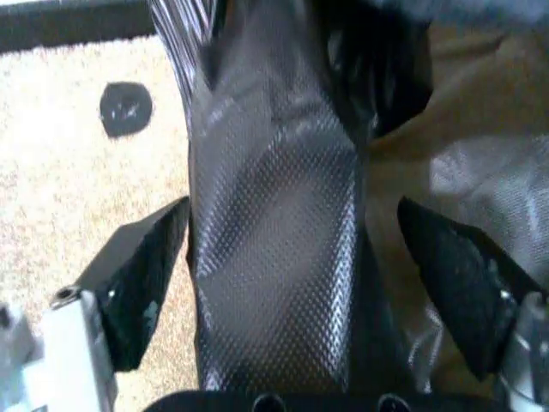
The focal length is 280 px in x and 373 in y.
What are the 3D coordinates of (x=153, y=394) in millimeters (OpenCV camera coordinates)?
(-127, 147, 293)

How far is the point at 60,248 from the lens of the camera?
1.036 feet

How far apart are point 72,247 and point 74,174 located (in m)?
0.068

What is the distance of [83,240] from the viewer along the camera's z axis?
32.1 centimetres

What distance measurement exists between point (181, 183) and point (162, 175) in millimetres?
25

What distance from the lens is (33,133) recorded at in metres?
0.340

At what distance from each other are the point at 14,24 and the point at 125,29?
0.120 metres

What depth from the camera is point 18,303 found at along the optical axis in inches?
11.74

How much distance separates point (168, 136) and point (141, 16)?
12.8 cm

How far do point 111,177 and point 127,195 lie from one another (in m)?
0.027

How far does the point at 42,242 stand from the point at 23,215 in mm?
34

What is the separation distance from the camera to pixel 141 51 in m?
0.382

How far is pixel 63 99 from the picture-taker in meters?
0.354

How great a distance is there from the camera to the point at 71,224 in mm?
323

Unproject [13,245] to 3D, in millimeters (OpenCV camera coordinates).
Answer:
(-291, 32, 310)

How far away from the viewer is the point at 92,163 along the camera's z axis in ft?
1.119

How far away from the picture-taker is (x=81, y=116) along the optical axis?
13.87 inches

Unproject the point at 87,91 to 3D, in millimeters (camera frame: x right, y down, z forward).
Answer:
(-241, -114, 360)

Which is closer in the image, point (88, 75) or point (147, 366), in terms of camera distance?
point (147, 366)
